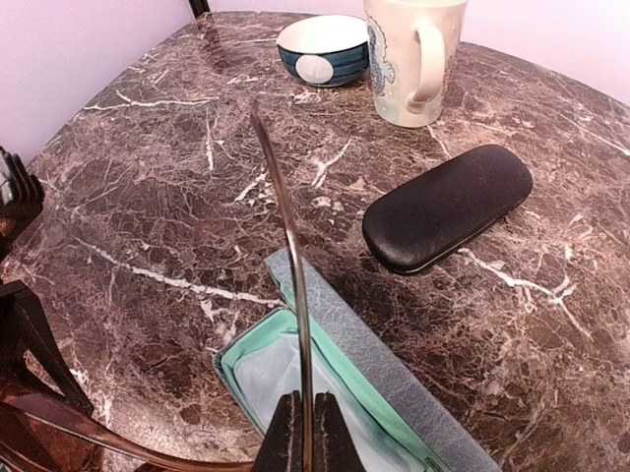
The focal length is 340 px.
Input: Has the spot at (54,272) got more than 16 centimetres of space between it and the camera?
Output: Yes.
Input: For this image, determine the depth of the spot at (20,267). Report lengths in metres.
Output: Roughly 0.308 metres.
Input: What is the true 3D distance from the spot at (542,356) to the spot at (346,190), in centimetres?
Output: Roughly 21.3 centimetres.
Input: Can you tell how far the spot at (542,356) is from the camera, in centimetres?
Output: Roughly 19.3 centimetres.
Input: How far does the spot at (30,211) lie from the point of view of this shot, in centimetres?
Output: Roughly 10.7 centimetres.
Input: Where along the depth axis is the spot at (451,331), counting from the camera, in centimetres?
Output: Roughly 21.7 centimetres.
